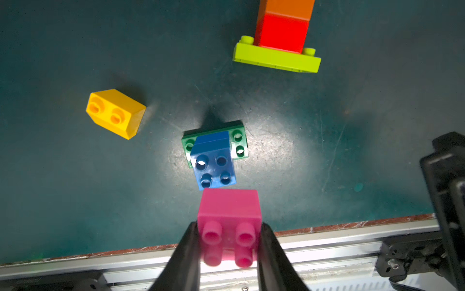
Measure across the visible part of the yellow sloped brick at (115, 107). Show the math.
Physical size ≈ 3.3 cm
Endpoints: (105, 128), (123, 93)
Size in pixels = √((123 − 105)² + (128 − 93)²) = 39 px
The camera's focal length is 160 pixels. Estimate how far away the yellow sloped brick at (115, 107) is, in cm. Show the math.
Depth = focal length × physical size / size in pixels = 160 × 3.3 / 39 = 13.5 cm
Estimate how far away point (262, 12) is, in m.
0.117
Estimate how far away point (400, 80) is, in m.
0.154
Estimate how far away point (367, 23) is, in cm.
13.7
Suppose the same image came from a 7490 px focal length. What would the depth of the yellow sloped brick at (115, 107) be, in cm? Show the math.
Depth = focal length × physical size / size in pixels = 7490 × 3.3 / 39 = 633.8 cm
